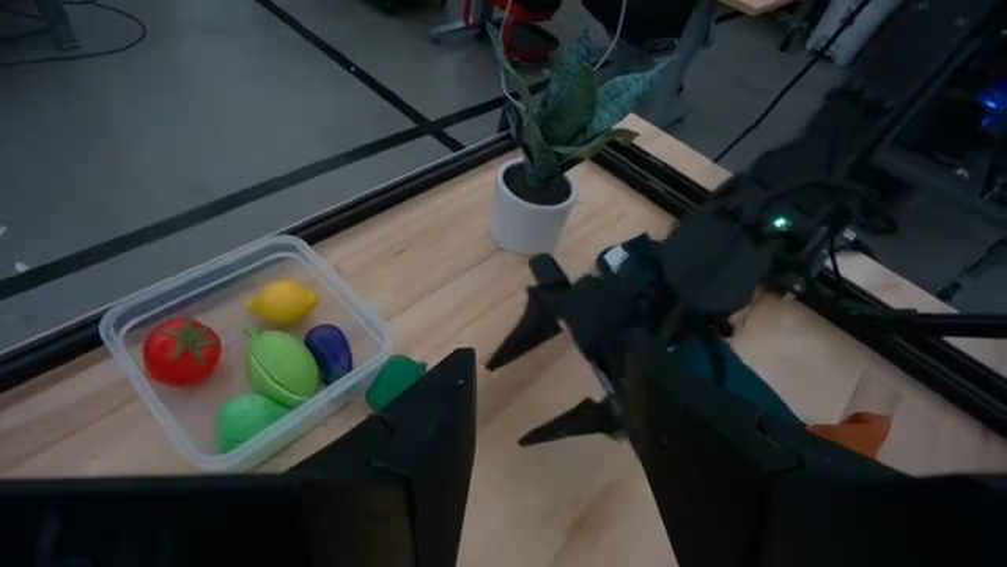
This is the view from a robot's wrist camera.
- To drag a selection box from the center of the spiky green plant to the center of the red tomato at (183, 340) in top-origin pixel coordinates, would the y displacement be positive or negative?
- positive
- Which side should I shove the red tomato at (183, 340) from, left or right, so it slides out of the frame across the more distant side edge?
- left
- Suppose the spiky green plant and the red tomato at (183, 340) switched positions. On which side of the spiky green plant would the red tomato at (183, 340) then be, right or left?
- right
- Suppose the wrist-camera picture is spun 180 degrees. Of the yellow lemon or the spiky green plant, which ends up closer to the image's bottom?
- the spiky green plant
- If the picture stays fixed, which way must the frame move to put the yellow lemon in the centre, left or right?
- left
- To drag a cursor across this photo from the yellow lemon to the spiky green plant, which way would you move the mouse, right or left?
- right
